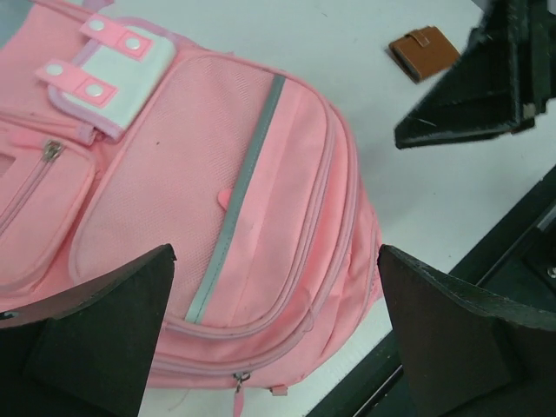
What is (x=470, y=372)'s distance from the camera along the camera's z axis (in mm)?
77

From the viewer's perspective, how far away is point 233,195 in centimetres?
23.9

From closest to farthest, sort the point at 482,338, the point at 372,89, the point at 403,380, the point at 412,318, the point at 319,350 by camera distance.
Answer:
the point at 482,338
the point at 412,318
the point at 319,350
the point at 403,380
the point at 372,89

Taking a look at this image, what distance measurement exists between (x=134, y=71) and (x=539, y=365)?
306mm

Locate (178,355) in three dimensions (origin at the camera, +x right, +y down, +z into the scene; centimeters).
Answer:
(-6.1, 8.9, 21.4)

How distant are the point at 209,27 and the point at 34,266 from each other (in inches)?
16.62

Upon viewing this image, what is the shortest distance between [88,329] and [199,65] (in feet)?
0.82

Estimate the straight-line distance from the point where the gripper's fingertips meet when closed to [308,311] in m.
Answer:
0.09

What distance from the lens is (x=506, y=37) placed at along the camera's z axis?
212mm

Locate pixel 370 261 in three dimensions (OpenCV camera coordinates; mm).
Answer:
(85, 41, 300)

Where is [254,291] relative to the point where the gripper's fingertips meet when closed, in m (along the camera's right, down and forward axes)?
(-0.012, 0.033, 0.072)

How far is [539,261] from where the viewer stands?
42.7cm

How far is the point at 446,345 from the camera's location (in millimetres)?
89

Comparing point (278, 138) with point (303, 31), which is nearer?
point (278, 138)

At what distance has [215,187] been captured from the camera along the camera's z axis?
0.25 m

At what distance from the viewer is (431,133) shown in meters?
0.24

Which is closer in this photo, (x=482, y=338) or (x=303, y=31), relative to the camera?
(x=482, y=338)

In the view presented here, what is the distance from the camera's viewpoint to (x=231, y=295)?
0.22 metres

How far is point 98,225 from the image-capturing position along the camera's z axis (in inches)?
8.60

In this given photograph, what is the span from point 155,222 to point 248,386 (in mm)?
130

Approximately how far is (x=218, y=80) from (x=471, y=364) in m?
0.27

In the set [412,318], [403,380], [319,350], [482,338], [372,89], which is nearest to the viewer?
[482,338]

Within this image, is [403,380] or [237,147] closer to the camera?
[237,147]

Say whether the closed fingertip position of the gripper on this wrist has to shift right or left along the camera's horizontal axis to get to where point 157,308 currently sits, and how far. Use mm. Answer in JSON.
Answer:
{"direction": "left", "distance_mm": 43}

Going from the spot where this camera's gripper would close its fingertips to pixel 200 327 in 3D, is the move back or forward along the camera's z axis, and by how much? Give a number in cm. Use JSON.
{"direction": "forward", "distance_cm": 5.3}

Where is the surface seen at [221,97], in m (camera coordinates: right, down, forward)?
(-0.043, -0.096, 0.275)

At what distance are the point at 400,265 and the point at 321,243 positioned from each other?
0.12 meters
